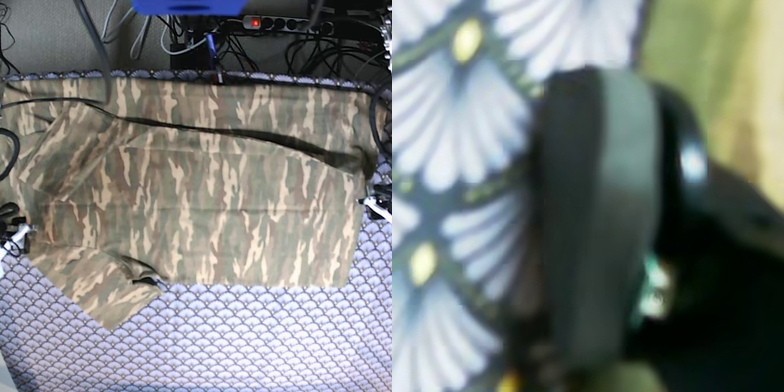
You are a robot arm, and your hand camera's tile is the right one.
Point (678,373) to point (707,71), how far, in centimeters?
5.4 centimeters
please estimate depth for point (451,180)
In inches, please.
4.7 inches
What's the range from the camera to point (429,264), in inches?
4.8 inches
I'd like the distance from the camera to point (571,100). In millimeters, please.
101 millimeters
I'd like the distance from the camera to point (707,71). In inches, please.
5.0 inches
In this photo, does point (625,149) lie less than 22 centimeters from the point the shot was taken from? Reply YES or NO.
YES
